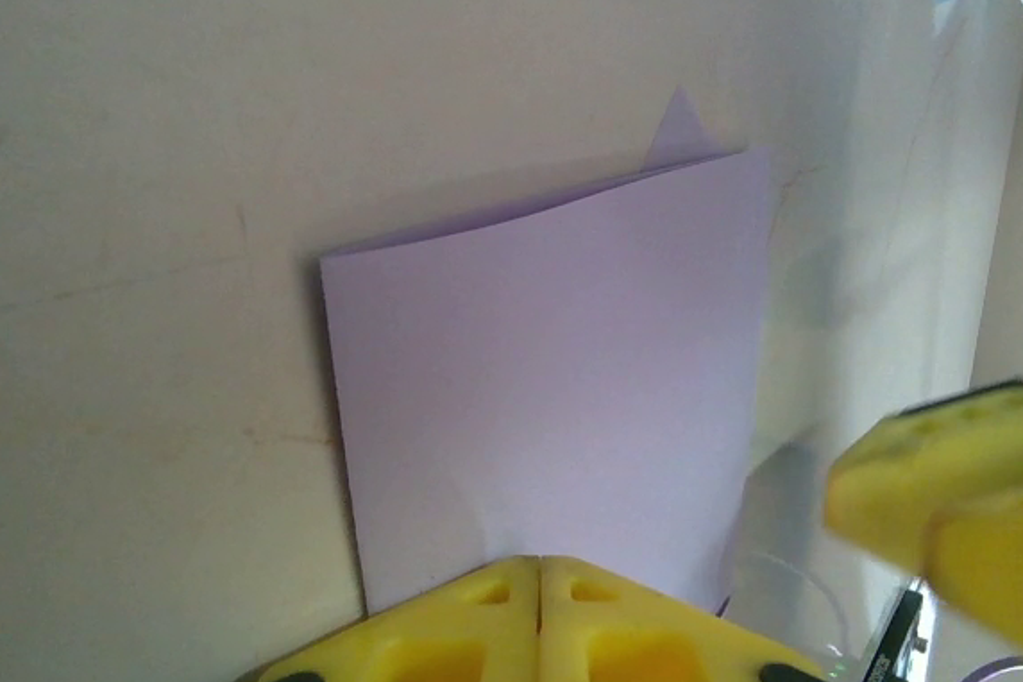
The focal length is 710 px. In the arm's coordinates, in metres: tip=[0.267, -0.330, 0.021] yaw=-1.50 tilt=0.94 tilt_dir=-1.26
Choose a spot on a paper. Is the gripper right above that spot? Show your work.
Paper: pixel (546, 369)
Spot straight below the gripper: (509, 580)
Error right in the image: about 0.008 m
Error up in the image: about 0.029 m
Image right, in the arm's axes = (cos(yaw), sin(yaw)) = (cos(-1.50), sin(-1.50)) = (0.071, -0.997)
Image up, in the arm's axes = (-sin(yaw), cos(yaw)) = (0.997, 0.071)
Move = error right * image right + error up * image up = 0.008 * (0.071, -0.997) + 0.029 * (0.997, 0.071) = (0.029, -0.006) m
New position = tip + move = (0.267, -0.330) + (0.029, -0.006) = (0.296, -0.336) m
Length of the move = sqrt(0.029^2 + (-0.006)^2) = 0.030 m
Lined up (within 0.02 m)? 0.030 >= 0.02, so no
